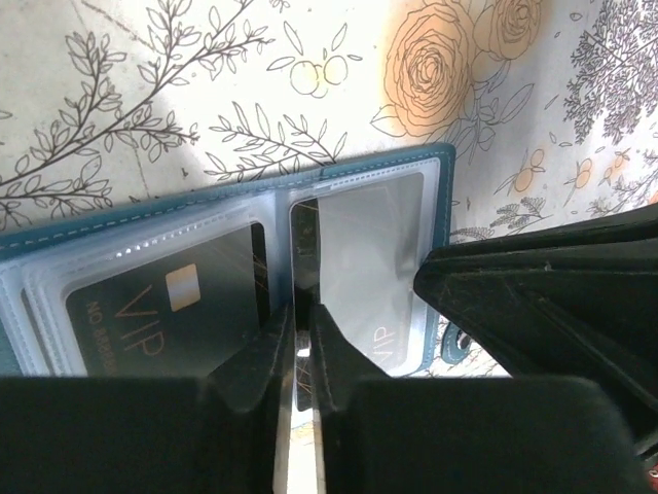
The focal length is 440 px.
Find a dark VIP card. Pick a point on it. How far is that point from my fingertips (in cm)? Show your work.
Where the fingertips would meet: at (303, 307), depth ≈ 14.9 cm
Dark VIP card: at (167, 318), depth ≈ 12.4 cm
Ahead = object depth - fingertip depth = 12.4 - 14.9 = -2.5 cm
Right of the fingertips ≈ -3.8 cm
Down from the fingertips ≈ 0.0 cm
Total distance = sqrt(ahead^2 + right^2 + down^2) = sqrt((-2.5)^2 + (-3.8)^2 + 0.0^2) = 4.5 cm
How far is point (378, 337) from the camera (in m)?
0.176
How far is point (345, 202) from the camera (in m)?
0.145
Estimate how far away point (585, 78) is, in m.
0.189
